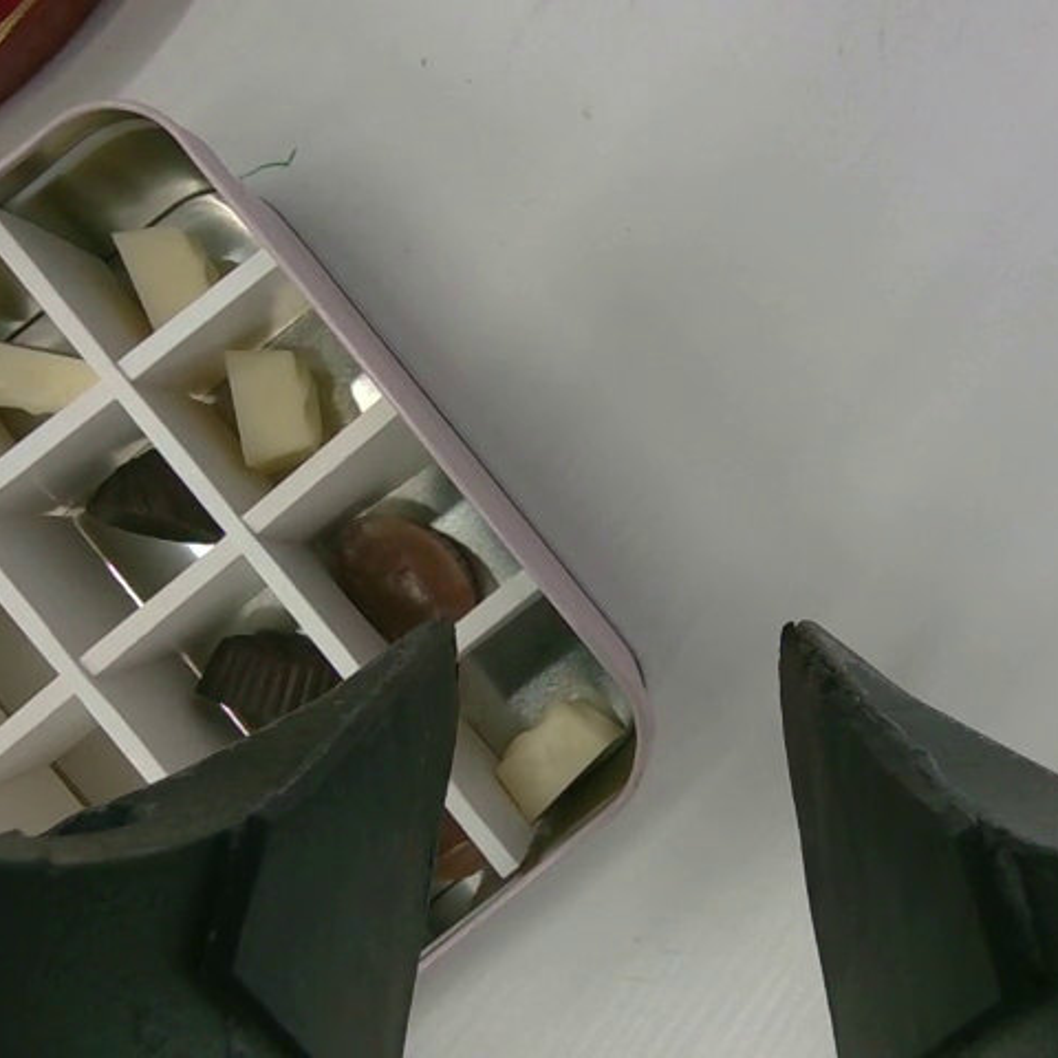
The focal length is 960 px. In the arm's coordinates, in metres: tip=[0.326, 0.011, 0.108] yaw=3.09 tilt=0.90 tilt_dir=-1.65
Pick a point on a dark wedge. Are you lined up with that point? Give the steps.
Dark wedge: at (157, 503)
Spot straight below the gripper: (607, 602)
Error right in the picture ≈ -0.105 m
Error up in the picture ≈ 0.025 m
Picture right, in the arm's axes = (cos(yaw), sin(yaw)) = (cos(3.09), sin(3.09)) = (-0.999, 0.052)
Picture up, in the arm's axes = (-sin(yaw), cos(yaw)) = (-0.052, -0.999)
Move = error right * picture right + error up * picture up = -0.105 * (-0.999, 0.052) + 0.025 * (-0.052, -0.999) = (0.104, -0.030) m
Target = tip + move = (0.326, 0.011) + (0.104, -0.030) = (0.430, -0.019) m
Distance to move = sqrt(0.104^2 + (-0.030)^2) = 0.108 m
Lined up (within 0.02 m)? 0.108 >= 0.02, so no
